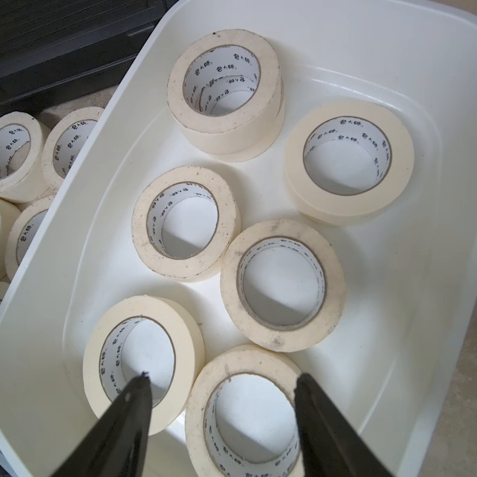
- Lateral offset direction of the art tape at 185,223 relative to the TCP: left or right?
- left
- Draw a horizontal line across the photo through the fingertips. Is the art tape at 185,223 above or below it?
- above
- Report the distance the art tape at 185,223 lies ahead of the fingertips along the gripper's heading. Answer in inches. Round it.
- 9in
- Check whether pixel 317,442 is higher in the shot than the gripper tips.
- no
